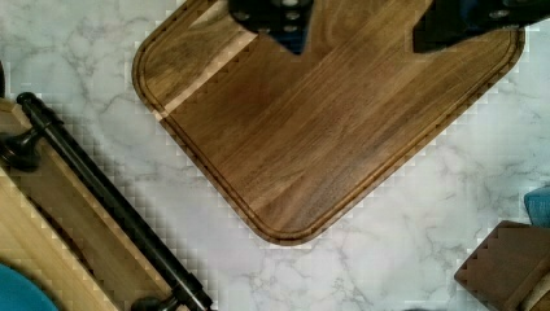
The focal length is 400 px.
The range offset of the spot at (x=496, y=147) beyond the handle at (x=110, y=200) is 0.064 m.
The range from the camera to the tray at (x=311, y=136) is 0.456 m.
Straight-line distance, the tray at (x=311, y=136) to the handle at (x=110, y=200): 0.221 m.
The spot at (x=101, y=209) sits 0.460 m from the camera.
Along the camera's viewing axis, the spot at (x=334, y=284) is 0.458 m out.
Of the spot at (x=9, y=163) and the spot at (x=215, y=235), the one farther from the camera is the spot at (x=215, y=235).
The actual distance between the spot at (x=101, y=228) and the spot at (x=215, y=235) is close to 0.124 m.
